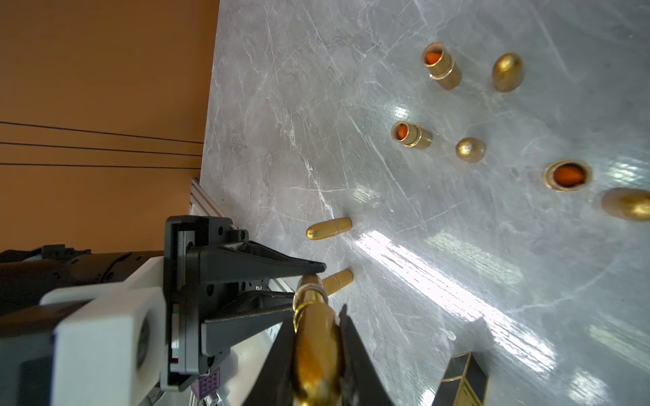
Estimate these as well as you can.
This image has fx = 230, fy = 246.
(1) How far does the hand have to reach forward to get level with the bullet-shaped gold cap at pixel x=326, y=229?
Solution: Estimated 16.0 centimeters.
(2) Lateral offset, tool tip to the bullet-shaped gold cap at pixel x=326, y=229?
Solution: Close to 0.7 centimeters right.
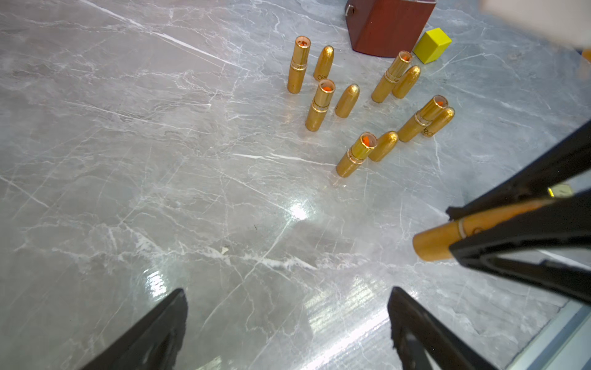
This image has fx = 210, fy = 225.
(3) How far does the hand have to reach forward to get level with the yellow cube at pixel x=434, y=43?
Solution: Estimated 28.4 centimeters.
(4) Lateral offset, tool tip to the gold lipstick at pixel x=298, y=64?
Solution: Close to 1.1 centimeters right.
